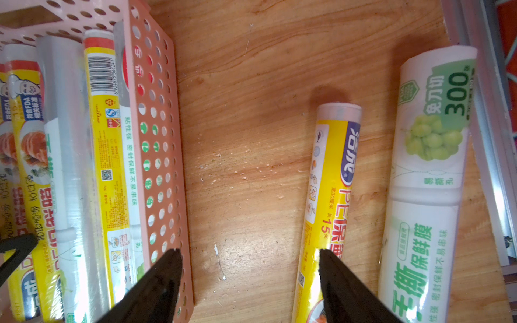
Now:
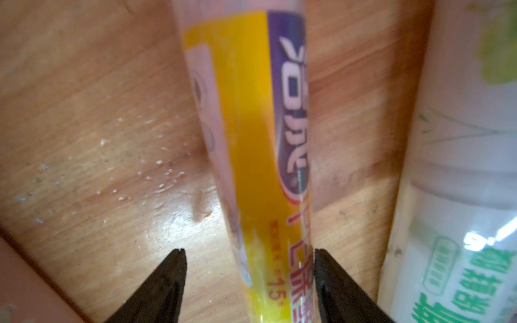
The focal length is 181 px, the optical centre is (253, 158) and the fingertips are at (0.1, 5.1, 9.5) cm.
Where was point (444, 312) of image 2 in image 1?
[408, 272]
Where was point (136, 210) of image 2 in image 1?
[247, 186]
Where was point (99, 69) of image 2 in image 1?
[259, 123]
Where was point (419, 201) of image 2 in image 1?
[393, 206]
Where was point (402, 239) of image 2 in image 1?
[387, 232]
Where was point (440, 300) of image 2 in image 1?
[405, 263]
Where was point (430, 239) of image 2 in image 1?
[398, 225]
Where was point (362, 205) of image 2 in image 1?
[368, 217]
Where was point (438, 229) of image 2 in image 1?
[400, 219]
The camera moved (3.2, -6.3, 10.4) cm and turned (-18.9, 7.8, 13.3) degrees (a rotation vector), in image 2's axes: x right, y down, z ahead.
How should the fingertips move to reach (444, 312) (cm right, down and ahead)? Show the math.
In image 1: (408, 272)
Lens distortion: small
With the camera's turn undone = (408, 272) rotated by (18.9, -7.8, -13.3) degrees = (368, 167)
Parallax in y = 167 − 312 = -145 px
Pixels from centre = 167 − 158 = 9 px
Depth = (focal length × move down − pixels from centre × move ahead) ÷ parallax = (181 × (-6.3) − 9 × 10.4) ÷ (-145) = (-1140.3 − 93.6) ÷ (-145) = -1233.9 ÷ (-145) = 8.5 cm
Right of the camera ≈ 9.0 cm
Down from the camera ≈ 6.8 cm
Offset = (right, down, depth) − fingertips = (9.0, 6.8, 8.5) − (0.1, 5.1, 9.5) = (8.9, 1.7, -1.0) cm
If I closed now, would that point be between the fingertips? no
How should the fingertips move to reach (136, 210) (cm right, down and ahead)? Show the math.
In image 1: (247, 186)
Lens distortion: small
With the camera's turn undone = (247, 186) rotated by (18.9, -7.8, -13.3) degrees = (222, 130)
Parallax in x = 222 − 136 = 86 px
Pixels from centre = 222 − 253 = -31 px
Depth = (focal length × move right − pixels from centre × move ahead) ÷ parallax = (181 × 3.2 − (-31) × 10.4) ÷ 86 = (579.2 − (-322.4)) ÷ 86 = 901.6 ÷ 86 = 10.5 cm
Right of the camera = (x − centre x) × depth ÷ focal length = (136 − 253) × 10.5 ÷ 181 = -6.8 cm
Down from the camera = (y − centre y) × depth ÷ focal length = (210 − 158) × 10.5 ÷ 181 = 3.0 cm
Offset = (right, down, depth) − fingertips = (-6.8, 3.0, 10.5) − (0.1, 5.1, 9.5) = (-6.9, -2.1, 1.0) cm
If I closed now, would that point be between the fingertips? no
